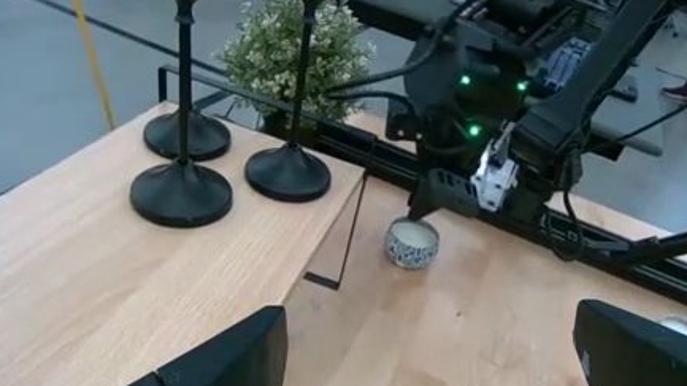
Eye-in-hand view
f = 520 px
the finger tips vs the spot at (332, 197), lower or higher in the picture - Lower.
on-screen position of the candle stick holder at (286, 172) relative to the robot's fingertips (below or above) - Above.
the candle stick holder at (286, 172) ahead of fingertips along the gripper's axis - 29 cm.
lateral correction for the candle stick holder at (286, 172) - Left.
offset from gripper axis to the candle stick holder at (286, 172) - 8 cm to the left, then 4 cm down.
